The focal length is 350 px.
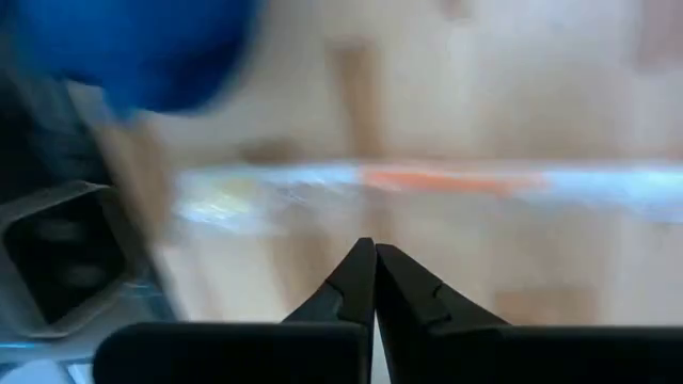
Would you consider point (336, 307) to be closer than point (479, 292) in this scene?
Yes

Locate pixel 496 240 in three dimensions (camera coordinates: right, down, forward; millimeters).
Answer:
(57, 17, 126)

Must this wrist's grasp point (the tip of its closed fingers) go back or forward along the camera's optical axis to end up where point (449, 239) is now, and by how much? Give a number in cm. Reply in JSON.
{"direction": "forward", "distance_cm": 2.0}

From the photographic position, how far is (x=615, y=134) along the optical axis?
0.107 meters

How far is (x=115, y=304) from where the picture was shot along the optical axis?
143 millimetres

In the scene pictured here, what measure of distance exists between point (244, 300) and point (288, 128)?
0.083 m

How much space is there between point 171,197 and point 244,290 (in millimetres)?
51

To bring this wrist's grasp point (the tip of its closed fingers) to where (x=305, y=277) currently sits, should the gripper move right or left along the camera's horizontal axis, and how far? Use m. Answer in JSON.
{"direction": "left", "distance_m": 0.026}

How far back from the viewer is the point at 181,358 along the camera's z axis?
0.116 ft

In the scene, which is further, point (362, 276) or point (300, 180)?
point (300, 180)

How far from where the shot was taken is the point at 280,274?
14.9cm

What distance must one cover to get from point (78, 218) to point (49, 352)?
46mm

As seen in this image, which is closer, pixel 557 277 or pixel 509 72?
pixel 509 72

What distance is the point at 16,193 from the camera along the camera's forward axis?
0.114 meters

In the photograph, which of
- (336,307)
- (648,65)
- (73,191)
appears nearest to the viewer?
(336,307)

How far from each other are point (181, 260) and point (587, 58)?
0.169 metres

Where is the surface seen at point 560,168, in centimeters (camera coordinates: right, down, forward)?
(7.2, -0.8, 11.3)

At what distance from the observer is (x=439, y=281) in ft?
0.249

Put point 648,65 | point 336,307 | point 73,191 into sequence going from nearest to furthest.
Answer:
point 336,307, point 648,65, point 73,191

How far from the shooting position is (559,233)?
0.399 ft

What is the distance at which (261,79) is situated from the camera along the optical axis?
0.119 m

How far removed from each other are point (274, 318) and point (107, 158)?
98 mm

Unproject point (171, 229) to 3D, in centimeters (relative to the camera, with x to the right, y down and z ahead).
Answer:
(-7.4, 1.6, 14.9)

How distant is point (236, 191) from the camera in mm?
136

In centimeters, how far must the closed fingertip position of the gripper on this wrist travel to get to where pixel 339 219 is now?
2.8

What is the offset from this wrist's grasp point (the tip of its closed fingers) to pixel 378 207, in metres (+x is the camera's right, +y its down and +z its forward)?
(0.003, -0.013, 0.020)

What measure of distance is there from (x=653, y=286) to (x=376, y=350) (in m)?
0.108
